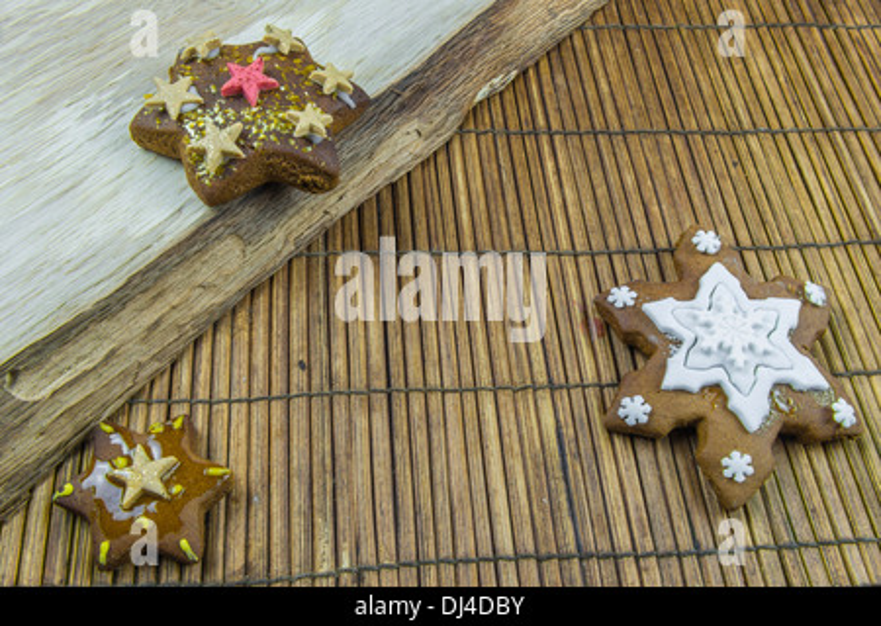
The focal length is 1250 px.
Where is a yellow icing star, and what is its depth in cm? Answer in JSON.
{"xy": [143, 476], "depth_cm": 42.9}
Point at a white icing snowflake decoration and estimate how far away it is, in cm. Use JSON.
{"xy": [733, 345], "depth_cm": 45.6}
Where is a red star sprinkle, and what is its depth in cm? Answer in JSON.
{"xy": [247, 81], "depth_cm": 45.0}
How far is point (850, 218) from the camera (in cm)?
51.6
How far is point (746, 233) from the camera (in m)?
0.509
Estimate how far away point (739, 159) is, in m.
0.531
